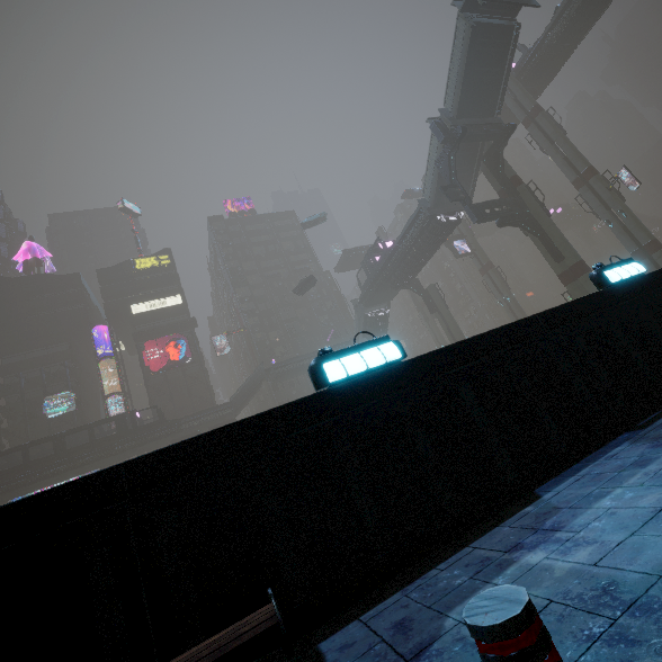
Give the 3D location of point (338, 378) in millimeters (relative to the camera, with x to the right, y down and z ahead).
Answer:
(90, 576, 4404)

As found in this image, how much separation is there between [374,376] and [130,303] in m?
62.0

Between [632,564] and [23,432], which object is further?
[23,432]

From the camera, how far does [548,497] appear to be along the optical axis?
391 cm

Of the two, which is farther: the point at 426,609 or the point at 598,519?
the point at 598,519

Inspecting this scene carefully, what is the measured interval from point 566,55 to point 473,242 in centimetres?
2148

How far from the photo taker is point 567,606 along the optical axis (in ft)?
6.85

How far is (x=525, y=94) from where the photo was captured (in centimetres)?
3800

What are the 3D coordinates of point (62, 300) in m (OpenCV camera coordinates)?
(-41.24, -4.84, 55.01)

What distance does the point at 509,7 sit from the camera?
2512cm

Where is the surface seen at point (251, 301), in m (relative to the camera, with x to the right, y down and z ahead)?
(-13.75, -5.27, 62.26)

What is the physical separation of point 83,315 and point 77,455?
81.5 feet

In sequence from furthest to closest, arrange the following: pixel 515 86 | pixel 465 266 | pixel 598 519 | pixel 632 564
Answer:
pixel 465 266, pixel 515 86, pixel 598 519, pixel 632 564

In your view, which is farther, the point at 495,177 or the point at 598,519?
the point at 495,177

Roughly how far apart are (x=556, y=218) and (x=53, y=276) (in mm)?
94576

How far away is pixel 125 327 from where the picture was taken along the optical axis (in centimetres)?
6051

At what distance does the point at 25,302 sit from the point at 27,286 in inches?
109

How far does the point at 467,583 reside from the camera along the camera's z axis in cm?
285

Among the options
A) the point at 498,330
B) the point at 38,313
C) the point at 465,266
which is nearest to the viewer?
the point at 498,330

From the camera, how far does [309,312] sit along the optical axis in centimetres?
6592

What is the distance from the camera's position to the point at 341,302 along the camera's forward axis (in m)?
68.7

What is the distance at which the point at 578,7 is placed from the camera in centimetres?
3347

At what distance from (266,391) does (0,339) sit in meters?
38.0
